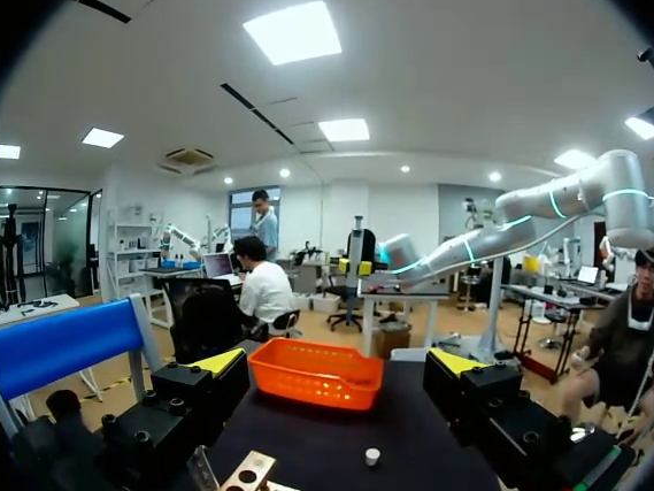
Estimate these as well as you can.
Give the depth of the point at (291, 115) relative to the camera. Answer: 104.4 in
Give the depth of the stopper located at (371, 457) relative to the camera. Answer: 10.4 in
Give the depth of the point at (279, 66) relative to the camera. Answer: 66.5 in
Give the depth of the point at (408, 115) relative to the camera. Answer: 99.2 in
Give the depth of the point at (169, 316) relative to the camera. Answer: 98.8 in
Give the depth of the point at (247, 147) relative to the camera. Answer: 140.1 in
